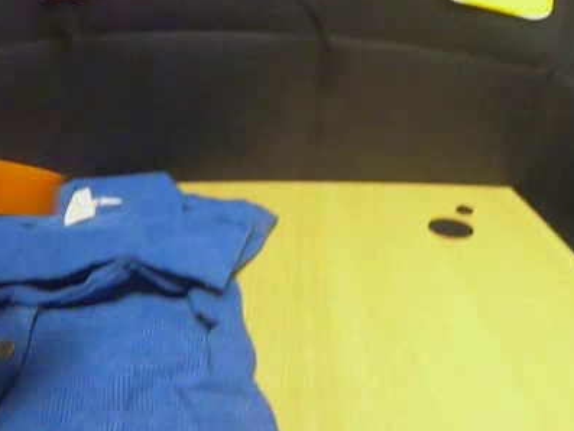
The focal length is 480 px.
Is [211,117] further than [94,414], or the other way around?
[211,117]

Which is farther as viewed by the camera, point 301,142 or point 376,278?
point 301,142

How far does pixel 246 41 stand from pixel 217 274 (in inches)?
14.07

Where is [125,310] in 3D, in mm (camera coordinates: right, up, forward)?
(-138, -85, 365)

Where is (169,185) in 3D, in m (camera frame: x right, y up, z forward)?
(-0.158, 0.047, 0.607)

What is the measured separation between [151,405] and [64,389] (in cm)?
6.9

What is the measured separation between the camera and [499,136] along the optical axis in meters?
0.63

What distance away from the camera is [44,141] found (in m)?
0.62

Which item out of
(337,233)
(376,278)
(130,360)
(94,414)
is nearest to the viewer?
(94,414)

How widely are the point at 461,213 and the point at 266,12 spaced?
1.281ft

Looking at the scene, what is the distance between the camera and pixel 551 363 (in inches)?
11.75

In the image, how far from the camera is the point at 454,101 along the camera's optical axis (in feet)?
1.97

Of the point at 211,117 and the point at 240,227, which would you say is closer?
the point at 240,227

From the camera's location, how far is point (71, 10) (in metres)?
0.52

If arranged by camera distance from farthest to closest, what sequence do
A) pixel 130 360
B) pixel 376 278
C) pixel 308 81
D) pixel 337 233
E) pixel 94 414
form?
pixel 308 81 > pixel 337 233 > pixel 376 278 > pixel 130 360 > pixel 94 414

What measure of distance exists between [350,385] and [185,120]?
18.35 inches

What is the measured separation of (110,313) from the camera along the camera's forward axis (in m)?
0.36

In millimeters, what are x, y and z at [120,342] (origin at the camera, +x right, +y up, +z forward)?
(-130, -104, 325)

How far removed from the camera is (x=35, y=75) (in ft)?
1.87

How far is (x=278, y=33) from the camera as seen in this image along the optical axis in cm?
55.3

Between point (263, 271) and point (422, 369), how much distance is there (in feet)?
0.63

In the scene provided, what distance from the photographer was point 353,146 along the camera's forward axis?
640 mm

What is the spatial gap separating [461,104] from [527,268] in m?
0.29
